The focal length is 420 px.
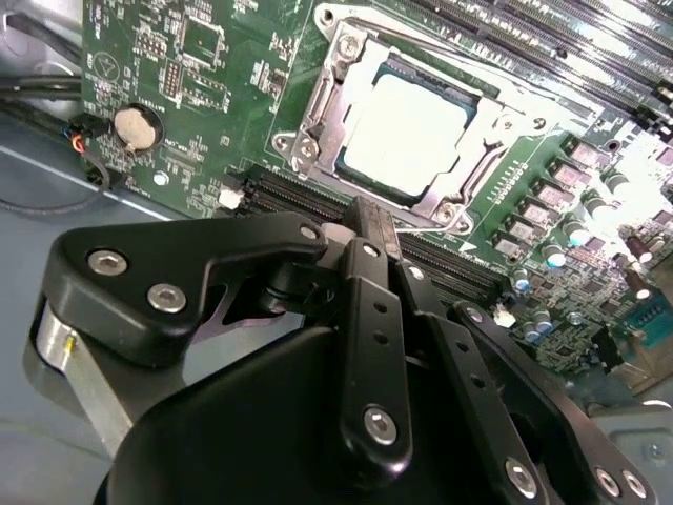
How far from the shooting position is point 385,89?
163 millimetres

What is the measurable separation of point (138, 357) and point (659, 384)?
0.762 ft

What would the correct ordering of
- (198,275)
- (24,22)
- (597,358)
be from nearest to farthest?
(198,275) < (24,22) < (597,358)

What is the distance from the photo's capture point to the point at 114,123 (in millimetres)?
201

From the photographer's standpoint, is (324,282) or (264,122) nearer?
(324,282)

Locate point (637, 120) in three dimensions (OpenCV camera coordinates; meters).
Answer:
(0.113, -0.049, 0.154)

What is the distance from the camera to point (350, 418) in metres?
0.061

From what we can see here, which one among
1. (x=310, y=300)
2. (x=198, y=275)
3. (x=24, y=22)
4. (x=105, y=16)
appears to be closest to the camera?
(x=198, y=275)

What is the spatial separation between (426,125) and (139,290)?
13.3 centimetres

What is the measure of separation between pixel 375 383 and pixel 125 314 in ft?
0.138

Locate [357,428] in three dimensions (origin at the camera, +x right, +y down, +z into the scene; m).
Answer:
(0.003, 0.026, 0.060)

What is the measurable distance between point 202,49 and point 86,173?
0.090m

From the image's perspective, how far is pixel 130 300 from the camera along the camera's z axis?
2.66 inches

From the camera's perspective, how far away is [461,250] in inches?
8.24

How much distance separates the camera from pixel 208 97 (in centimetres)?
18.5

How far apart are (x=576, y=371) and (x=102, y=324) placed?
0.260 m

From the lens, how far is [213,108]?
0.188 m

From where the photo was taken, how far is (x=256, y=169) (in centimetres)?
19.8

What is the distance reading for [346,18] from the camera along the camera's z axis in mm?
156

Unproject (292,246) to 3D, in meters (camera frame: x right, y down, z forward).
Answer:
(-0.011, -0.001, 0.107)

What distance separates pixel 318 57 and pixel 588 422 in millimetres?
152

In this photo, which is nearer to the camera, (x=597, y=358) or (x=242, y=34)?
(x=242, y=34)

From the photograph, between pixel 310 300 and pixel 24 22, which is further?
pixel 24 22
